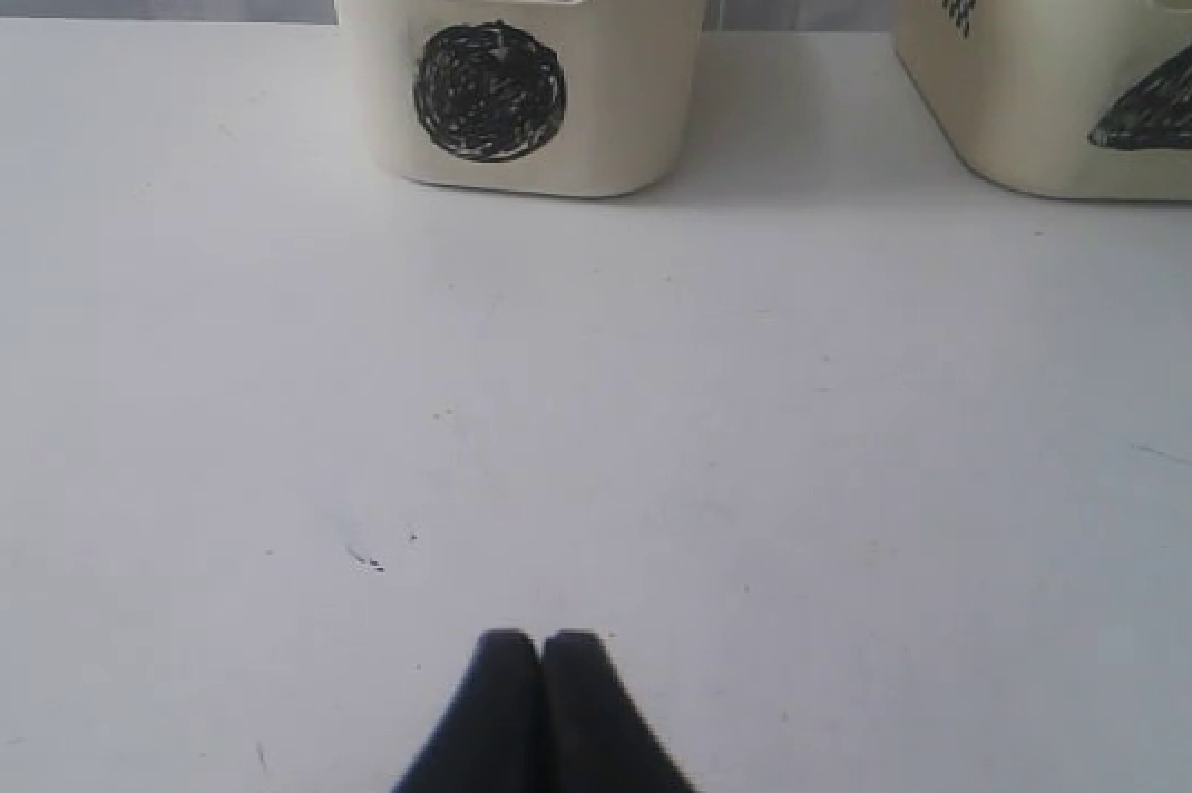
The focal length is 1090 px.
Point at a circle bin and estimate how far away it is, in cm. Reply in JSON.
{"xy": [524, 61], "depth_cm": 45.2}
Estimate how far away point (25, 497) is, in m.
0.346
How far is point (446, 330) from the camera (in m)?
0.425
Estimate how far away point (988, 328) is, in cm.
43.4
